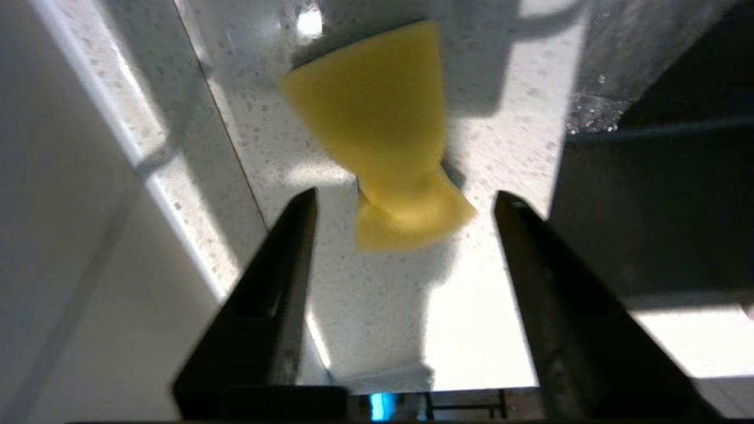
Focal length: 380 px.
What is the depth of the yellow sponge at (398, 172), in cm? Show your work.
Real size: about 9.9 cm
Edge pixels: (355, 42), (423, 245)
Size in the image = sqrt((423 - 355)^2 + (245 - 42)^2) = 214 px
Depth = focal length * real size / size in the image = 380 * 9.9 / 214 = 17.6 cm
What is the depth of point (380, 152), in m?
0.170
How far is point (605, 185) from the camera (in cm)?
38.0
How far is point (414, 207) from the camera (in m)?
0.187
